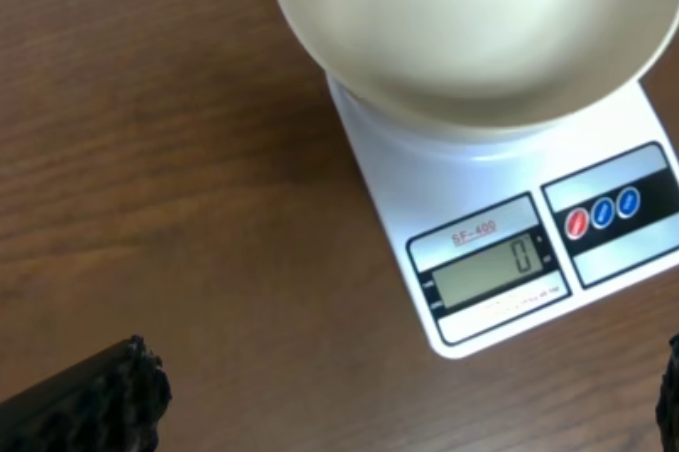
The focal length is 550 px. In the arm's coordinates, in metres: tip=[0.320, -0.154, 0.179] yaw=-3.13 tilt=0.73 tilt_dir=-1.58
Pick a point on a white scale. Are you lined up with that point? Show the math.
White scale: pixel (537, 220)
Going straight down, the gripper lands at: (405, 353)
Gap right in the image ~ 0.064 m
Gap up in the image ~ 0.064 m
Image right, in the arm's axes = (cos(yaw), sin(yaw)) = (cos(-3.13), sin(-3.13)) = (-1.000, -0.012)
Image up, in the arm's axes = (-sin(yaw), cos(yaw)) = (0.012, -1.000)
Move = gap right * image right + gap up * image up = 0.064 * (-1.000, -0.012) + 0.064 * (0.012, -1.000) = (-0.063, -0.065) m
Target = tip + move = (0.320, -0.154) + (-0.063, -0.065) = (0.257, -0.219) m
Length of the move = sqrt((-0.063)**2 + (-0.065)**2) = 0.091 m
Lined up (within 0.02 m)? 0.091 >= 0.02, so no
